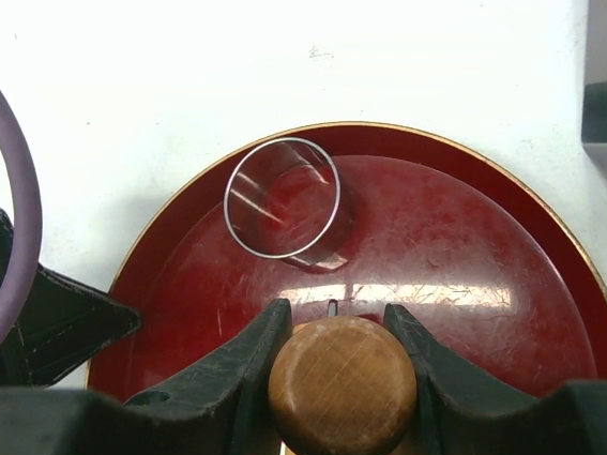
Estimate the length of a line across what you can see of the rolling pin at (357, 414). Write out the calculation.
True size ≈ 2.6 cm
Endpoints: (273, 414), (412, 414)
Apparent size = 412 − 273 = 139 px
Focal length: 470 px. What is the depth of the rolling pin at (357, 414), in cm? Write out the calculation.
Distance = focal length × true size ÷ apparent size = 470 × 2.6 ÷ 139 = 8.8 cm
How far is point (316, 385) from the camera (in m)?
0.088
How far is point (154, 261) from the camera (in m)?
0.307
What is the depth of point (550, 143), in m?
0.258
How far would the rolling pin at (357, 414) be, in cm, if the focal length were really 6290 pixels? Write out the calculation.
Distance = focal length × true size ÷ apparent size = 6290 × 2.6 ÷ 139 = 117.7 cm
